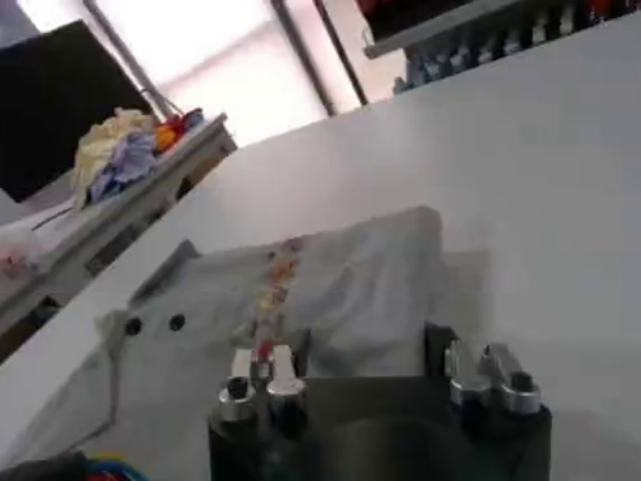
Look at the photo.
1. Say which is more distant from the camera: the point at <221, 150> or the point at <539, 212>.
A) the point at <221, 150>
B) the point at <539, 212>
A
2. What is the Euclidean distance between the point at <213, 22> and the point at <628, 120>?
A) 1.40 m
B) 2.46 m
B
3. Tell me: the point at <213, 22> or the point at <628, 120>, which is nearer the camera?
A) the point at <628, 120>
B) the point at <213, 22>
A
